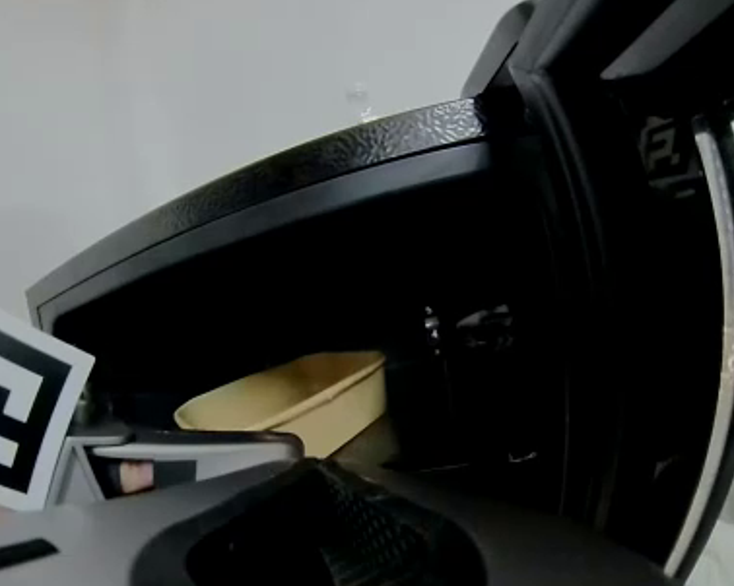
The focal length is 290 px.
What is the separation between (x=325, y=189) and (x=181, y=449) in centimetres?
12.5

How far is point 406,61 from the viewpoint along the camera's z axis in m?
0.427

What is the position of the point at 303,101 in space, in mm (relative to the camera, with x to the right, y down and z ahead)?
(-101, -338, 465)

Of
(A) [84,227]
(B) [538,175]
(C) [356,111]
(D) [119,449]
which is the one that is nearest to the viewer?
(D) [119,449]

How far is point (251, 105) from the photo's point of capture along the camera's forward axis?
0.478 meters

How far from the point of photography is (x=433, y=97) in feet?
1.399

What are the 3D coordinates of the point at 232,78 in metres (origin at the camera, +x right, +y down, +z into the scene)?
(-0.248, -0.432, 0.477)

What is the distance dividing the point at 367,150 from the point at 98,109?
35.12 inches

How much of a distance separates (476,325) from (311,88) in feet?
1.653

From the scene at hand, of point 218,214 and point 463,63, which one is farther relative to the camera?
point 463,63

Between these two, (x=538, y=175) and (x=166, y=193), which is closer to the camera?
(x=538, y=175)

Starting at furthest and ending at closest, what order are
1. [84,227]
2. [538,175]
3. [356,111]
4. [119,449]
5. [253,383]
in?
[84,227] > [356,111] > [253,383] > [538,175] > [119,449]

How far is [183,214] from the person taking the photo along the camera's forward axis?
0.129 metres

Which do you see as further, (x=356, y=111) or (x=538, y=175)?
(x=356, y=111)

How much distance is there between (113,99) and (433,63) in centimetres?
75.3

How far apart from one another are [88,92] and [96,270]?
0.819 metres

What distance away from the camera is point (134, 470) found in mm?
83

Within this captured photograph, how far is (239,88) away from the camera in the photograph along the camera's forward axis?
1.566 ft

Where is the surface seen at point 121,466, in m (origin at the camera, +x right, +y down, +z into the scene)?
(-0.097, 0.069, 0.081)

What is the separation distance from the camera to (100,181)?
507 mm

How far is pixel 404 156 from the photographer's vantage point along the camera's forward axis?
0.117 m

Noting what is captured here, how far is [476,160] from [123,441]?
6.98 inches

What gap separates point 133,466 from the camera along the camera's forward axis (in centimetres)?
8.3
